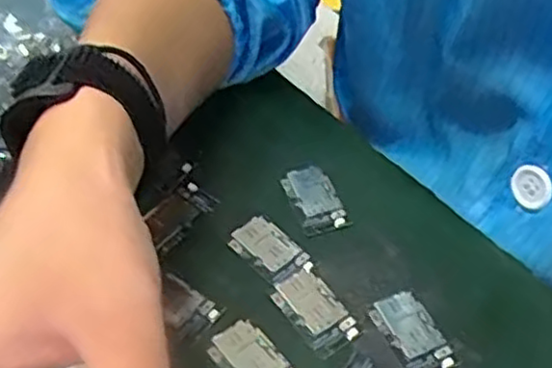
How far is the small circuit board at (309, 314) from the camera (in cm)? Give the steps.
Edges: (285, 275), (341, 346)
Physical size ≈ 3.8 cm
Size in the image = √((341 − 285)² + (346 − 275)²) = 90 px
Focal length ≈ 710 px
Distance = focal length × physical size ÷ size in the image = 710 × 3.8 ÷ 90 = 30.0 cm
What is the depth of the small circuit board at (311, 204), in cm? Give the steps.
Edges: (299, 168), (330, 231)
Physical size ≈ 3.3 cm
Size in the image = √((330 − 299)² + (231 − 168)²) = 70 px
Distance = focal length × physical size ÷ size in the image = 710 × 3.3 ÷ 70 = 33.5 cm
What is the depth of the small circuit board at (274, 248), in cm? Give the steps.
Edges: (239, 227), (290, 271)
Physical size ≈ 3.0 cm
Size in the image = √((290 − 239)² + (271 − 227)²) = 67 px
Distance = focal length × physical size ÷ size in the image = 710 × 3.0 ÷ 67 = 31.8 cm
